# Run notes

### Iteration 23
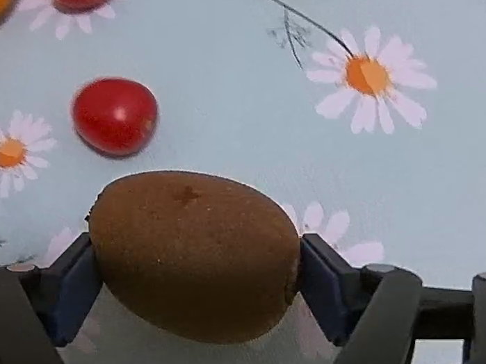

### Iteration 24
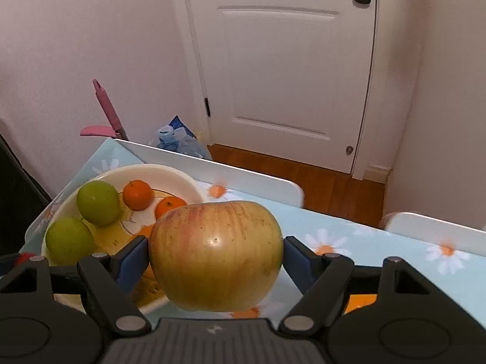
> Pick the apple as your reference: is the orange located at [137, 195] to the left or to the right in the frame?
left
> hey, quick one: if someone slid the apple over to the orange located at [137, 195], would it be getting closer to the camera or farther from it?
farther
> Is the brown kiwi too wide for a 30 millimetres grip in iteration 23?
yes
